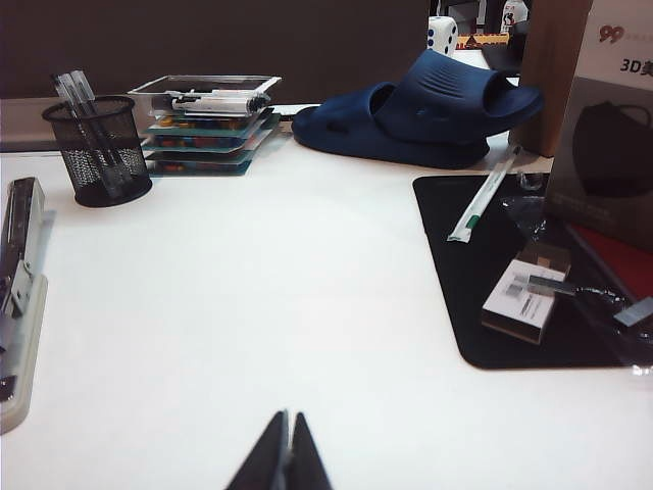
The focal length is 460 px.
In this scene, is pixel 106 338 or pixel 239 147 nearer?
pixel 106 338

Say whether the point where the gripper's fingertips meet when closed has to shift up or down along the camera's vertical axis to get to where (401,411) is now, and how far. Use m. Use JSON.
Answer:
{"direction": "down", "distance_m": 0.058}

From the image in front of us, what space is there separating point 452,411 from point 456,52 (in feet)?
3.506

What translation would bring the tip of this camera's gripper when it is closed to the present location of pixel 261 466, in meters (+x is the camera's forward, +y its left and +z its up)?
(-0.016, 0.003, -0.001)

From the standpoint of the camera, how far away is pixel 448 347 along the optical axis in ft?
1.002

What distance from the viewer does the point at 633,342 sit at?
295mm

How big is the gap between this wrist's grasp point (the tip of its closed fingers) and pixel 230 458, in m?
0.173

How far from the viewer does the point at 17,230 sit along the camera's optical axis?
40.7 centimetres

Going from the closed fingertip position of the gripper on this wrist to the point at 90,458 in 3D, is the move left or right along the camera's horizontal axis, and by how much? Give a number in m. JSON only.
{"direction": "left", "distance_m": 0.120}

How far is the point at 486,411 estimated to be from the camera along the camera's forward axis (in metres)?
0.262

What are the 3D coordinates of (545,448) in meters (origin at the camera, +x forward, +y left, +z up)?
(0.241, -0.110, -0.106)

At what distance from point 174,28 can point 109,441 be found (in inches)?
24.31

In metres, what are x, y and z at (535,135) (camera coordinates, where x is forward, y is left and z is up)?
(0.570, -0.248, 0.132)

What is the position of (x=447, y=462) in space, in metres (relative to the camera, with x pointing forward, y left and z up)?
(0.237, -0.059, -0.112)

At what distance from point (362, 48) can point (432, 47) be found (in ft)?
1.320

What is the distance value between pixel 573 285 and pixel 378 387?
0.504ft

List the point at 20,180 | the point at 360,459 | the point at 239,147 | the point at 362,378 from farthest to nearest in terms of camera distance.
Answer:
the point at 239,147, the point at 20,180, the point at 362,378, the point at 360,459

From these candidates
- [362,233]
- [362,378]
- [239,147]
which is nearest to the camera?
[362,378]

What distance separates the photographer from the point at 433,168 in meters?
0.556

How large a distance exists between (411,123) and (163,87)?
342 mm

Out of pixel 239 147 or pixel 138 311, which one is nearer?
pixel 138 311

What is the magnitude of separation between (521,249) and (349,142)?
0.275m

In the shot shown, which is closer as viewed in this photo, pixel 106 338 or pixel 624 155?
pixel 106 338

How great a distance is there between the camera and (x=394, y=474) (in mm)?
233

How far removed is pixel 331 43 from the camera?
2.274 feet

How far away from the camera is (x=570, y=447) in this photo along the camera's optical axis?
0.241 m

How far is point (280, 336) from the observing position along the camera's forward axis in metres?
0.321
